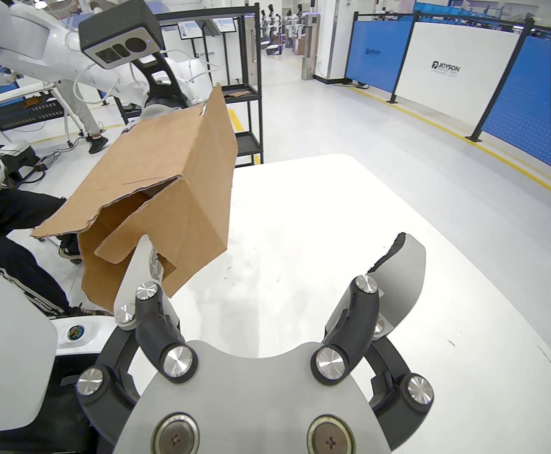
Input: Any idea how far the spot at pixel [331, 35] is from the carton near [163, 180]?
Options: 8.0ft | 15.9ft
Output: 15.9ft
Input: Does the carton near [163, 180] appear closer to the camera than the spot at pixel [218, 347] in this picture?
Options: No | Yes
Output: Yes
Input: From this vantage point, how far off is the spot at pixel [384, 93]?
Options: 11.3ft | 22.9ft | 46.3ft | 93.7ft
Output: 11.3ft
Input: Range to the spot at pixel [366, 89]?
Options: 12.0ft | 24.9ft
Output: 12.0ft
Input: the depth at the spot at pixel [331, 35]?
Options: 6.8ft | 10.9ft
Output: 10.9ft
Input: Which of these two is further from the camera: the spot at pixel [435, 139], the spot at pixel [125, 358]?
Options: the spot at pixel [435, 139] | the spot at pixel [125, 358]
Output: the spot at pixel [435, 139]
